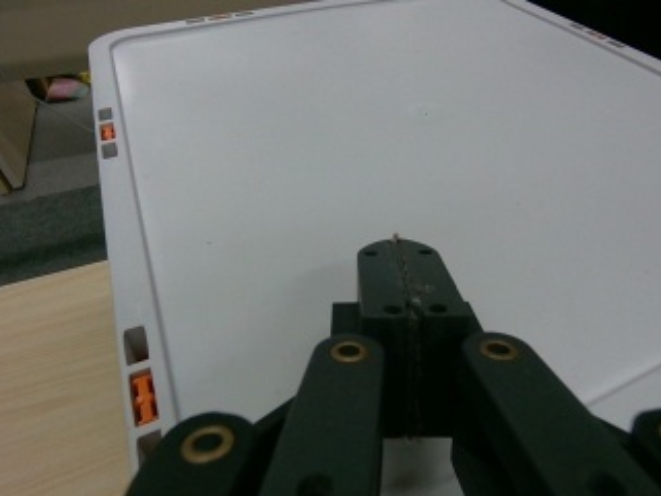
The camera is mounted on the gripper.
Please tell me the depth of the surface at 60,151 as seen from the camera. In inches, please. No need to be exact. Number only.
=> 61
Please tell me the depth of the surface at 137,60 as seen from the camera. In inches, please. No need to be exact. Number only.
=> 8
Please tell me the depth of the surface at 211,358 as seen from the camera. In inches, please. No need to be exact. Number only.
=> 4
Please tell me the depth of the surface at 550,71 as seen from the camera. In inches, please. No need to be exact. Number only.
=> 8
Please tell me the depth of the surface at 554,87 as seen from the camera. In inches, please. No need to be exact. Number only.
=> 7
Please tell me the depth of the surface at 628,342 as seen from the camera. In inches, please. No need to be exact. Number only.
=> 4
